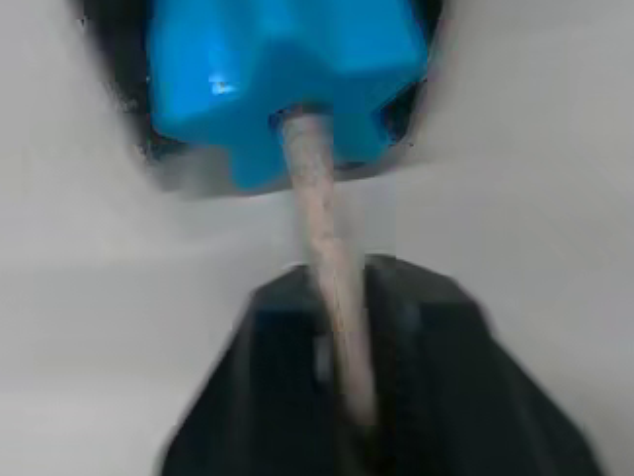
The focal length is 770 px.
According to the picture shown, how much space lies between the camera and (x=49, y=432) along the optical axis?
9.3cm

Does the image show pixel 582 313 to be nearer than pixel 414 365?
No

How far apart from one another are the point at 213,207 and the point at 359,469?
0.041 meters

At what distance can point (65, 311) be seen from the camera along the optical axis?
0.099m

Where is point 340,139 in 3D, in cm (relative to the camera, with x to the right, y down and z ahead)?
(0.3, -1.3, 10.2)

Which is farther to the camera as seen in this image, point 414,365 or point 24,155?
point 24,155

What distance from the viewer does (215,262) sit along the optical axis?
0.104 meters

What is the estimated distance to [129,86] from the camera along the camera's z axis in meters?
0.096

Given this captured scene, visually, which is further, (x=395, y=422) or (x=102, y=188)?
(x=102, y=188)

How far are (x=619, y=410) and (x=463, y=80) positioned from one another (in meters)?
0.052

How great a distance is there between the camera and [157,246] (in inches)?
4.09

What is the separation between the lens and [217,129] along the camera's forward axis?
3.67 inches

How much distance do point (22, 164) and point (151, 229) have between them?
0.072 ft

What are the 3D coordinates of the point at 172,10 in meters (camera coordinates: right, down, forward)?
(-0.018, -0.029, 0.095)

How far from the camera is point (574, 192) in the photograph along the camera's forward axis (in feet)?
0.364

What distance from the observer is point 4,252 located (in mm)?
102

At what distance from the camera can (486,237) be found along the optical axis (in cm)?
10.7

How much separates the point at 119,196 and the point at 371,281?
0.039m

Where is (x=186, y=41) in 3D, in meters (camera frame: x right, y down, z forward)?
(-0.016, -0.024, 0.093)

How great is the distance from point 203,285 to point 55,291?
0.065ft

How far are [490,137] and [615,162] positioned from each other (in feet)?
0.060
